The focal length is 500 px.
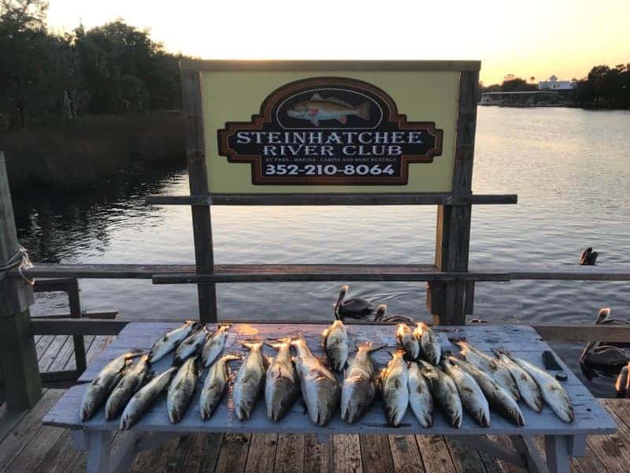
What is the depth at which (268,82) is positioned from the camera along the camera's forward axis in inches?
205

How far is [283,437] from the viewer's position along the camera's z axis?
5051 millimetres

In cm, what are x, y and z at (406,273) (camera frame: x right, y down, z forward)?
(101, 40, 546)

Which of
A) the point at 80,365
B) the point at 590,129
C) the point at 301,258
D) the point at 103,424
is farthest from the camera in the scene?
the point at 590,129

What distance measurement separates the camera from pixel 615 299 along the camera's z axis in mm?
18938

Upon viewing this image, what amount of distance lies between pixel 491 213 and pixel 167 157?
30779mm

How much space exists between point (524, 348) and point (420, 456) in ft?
4.72

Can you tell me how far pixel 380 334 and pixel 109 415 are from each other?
8.05 ft

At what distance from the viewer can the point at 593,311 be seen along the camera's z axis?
59.1 feet

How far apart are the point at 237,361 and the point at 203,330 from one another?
0.60 m

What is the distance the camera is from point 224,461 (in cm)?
473

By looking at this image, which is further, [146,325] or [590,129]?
[590,129]

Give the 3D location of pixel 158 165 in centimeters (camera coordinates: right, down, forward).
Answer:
(-1429, -644, 4534)

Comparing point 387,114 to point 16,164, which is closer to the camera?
point 387,114

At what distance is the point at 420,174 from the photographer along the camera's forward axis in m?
5.47

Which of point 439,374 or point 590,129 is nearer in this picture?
point 439,374

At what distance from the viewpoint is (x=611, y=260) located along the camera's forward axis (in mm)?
21859

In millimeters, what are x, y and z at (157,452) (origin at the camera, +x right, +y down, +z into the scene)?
(-1543, 2113, 4848)

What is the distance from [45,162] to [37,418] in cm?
3197

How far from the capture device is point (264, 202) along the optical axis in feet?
17.9

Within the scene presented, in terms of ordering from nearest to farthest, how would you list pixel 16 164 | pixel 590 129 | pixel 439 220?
pixel 439 220, pixel 16 164, pixel 590 129

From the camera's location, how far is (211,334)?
468cm

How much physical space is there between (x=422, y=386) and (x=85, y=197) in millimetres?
33987
